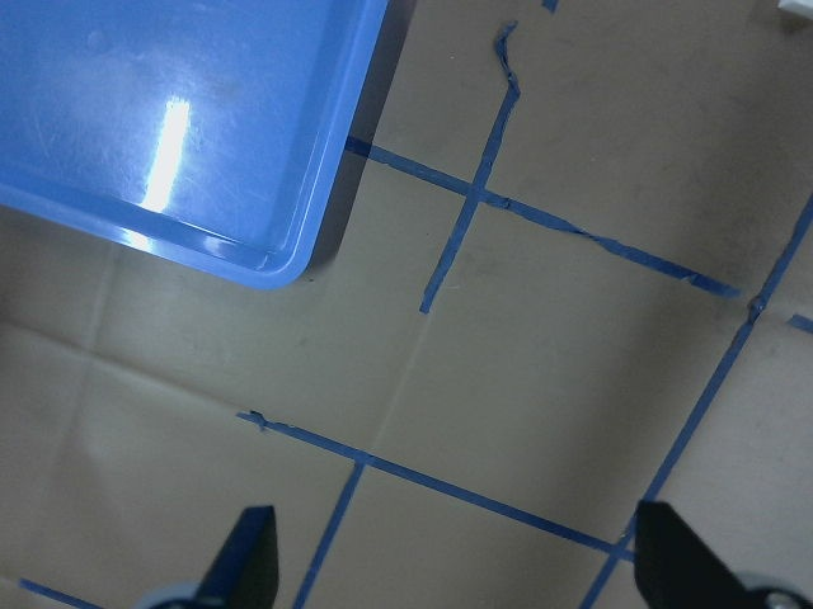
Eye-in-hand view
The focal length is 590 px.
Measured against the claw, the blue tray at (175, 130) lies left.
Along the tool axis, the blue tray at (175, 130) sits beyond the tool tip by 299 millimeters.
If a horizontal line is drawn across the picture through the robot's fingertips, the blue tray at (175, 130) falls above it.
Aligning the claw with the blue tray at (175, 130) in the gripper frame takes 187 millimeters left and 156 millimeters up.
